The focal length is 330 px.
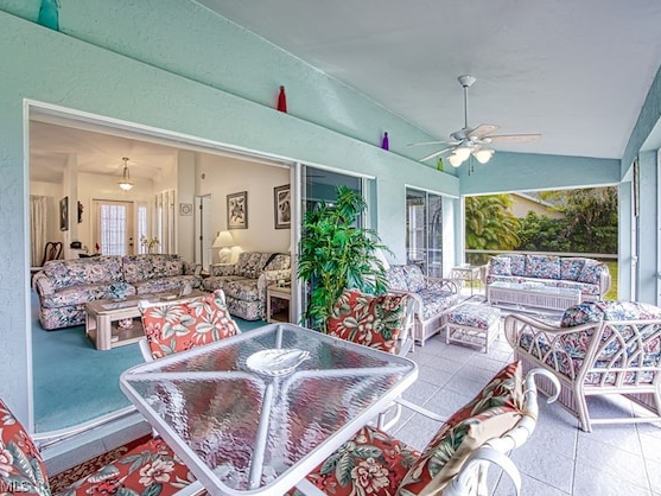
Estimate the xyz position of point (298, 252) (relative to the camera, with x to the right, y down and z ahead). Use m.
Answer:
(-0.34, 0.04, 3.49)

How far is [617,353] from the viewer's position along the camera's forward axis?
2.04 metres

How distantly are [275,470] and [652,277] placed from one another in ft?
14.0

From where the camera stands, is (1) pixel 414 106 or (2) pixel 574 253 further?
(2) pixel 574 253

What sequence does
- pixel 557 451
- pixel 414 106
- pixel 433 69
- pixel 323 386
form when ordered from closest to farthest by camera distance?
pixel 323 386
pixel 557 451
pixel 433 69
pixel 414 106

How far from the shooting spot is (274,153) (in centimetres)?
311

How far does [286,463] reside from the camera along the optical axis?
3.00ft

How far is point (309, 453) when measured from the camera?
92 centimetres

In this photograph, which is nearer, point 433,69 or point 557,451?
point 557,451

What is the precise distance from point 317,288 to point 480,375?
1707mm

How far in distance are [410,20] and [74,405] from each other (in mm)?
3747

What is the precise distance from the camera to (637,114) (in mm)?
3588

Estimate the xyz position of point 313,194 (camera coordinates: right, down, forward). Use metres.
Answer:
(-0.19, -0.60, 3.63)

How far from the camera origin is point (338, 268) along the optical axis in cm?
324

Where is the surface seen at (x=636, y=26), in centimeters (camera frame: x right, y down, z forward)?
(202, -146, 217)

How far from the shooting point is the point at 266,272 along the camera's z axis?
16.1 feet

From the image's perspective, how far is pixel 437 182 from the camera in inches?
240

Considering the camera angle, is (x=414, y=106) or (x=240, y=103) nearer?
(x=240, y=103)

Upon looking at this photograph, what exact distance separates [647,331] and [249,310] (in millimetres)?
3981

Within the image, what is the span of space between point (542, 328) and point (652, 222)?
89.7 inches

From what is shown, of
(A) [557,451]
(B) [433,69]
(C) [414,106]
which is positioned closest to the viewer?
(A) [557,451]

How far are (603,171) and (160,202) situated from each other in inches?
367

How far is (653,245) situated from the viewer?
336cm
